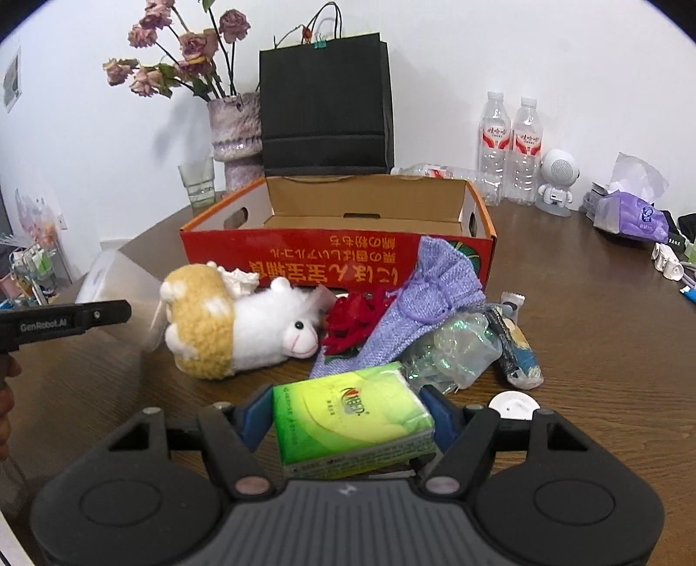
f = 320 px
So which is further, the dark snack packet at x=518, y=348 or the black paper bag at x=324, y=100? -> The black paper bag
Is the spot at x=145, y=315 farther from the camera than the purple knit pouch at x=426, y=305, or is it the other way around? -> The spot at x=145, y=315
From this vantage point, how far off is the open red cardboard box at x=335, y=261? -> 0.306 metres
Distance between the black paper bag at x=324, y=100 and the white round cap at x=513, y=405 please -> 0.582 metres
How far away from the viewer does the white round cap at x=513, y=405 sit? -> 0.193 metres
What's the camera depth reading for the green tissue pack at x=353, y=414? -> 0.121 metres
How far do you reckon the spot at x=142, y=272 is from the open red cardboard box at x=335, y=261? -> 0.182 metres
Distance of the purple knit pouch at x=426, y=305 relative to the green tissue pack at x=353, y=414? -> 0.096 metres
